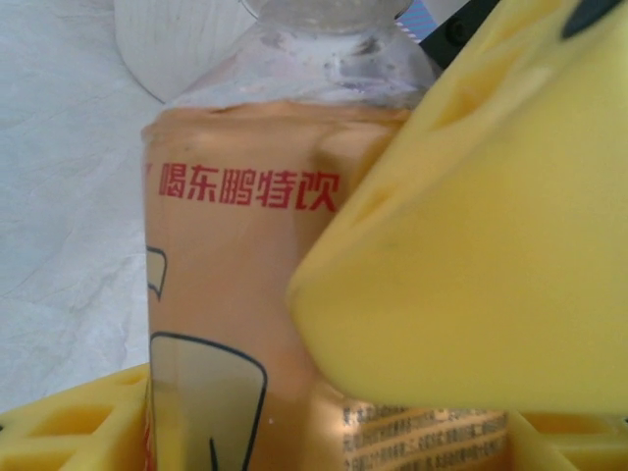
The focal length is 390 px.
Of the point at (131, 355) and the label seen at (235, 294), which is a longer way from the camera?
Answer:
the point at (131, 355)
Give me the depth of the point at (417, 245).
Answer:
3.8 centimeters
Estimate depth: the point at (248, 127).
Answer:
5.1 centimeters
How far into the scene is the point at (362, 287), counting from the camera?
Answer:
4.0 centimeters
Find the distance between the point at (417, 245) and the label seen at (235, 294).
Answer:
2.6 centimeters
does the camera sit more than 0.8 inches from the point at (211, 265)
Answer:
yes
